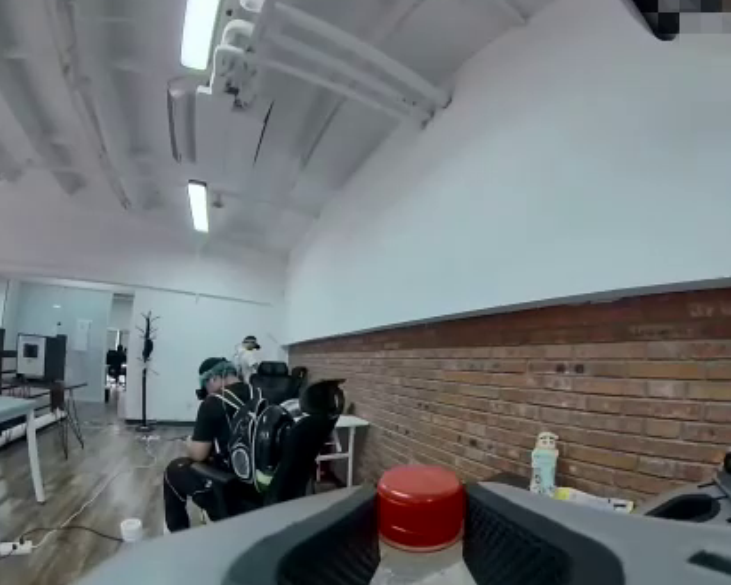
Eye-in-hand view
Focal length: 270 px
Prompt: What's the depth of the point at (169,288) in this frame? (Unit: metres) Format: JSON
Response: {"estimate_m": 4.05}

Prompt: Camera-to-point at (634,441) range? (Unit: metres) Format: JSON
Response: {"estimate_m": 0.47}

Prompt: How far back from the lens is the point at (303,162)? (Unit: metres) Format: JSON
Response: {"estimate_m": 2.88}

